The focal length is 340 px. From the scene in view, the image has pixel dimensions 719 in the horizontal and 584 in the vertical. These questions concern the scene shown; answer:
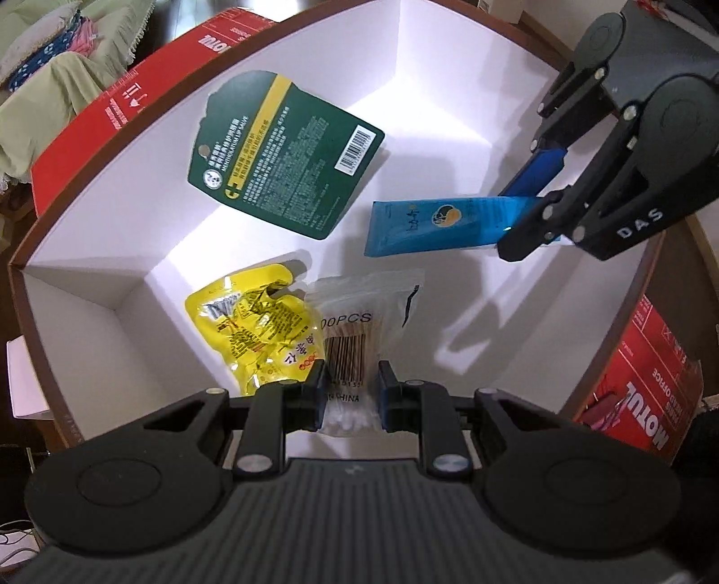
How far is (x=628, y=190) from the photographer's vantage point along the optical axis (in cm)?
8.6

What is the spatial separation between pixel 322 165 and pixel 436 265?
103 millimetres

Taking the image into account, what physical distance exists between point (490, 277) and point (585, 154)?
0.121 meters

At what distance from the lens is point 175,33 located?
4.824ft

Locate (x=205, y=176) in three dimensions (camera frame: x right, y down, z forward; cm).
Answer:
(-9.6, -7.1, 19.5)

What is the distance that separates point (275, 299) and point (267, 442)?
0.142 metres

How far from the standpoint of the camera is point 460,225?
18.5 centimetres

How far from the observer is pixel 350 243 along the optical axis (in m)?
0.239

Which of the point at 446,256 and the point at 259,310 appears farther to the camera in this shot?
the point at 446,256

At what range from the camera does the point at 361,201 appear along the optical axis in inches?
9.79

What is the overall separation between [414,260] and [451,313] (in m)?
0.045

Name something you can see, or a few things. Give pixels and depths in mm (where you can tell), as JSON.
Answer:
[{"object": "clear swab bag", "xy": [360, 333]}, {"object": "open box", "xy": [450, 135], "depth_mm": 266}, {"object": "green card", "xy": [288, 153], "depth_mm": 195}, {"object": "yellow packet", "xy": [252, 328], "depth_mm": 200}]

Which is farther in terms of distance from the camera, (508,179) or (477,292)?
(508,179)

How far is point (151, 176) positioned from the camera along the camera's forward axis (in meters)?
0.177

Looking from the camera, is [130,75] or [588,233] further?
[130,75]

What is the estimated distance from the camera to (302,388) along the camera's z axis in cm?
10.5

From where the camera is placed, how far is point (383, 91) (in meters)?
0.280

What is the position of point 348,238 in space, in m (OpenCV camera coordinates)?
(-0.003, -0.034, 0.240)
